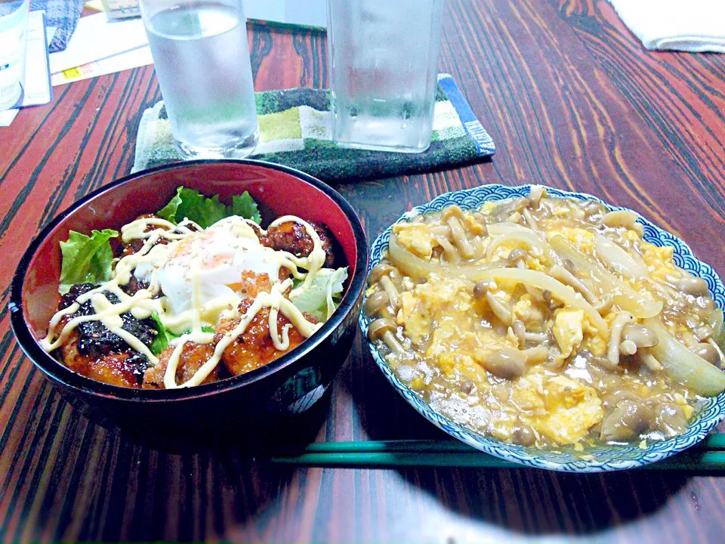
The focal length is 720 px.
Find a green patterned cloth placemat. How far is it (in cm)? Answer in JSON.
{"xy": [316, 146], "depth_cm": 49.0}
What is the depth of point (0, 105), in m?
0.545
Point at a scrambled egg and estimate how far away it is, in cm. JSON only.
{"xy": [557, 406], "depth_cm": 31.5}
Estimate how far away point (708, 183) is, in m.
0.472
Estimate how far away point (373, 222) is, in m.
0.441
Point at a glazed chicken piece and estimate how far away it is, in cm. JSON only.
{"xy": [254, 340], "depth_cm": 28.9}
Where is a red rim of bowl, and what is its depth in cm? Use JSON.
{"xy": [202, 389], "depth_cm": 25.7}
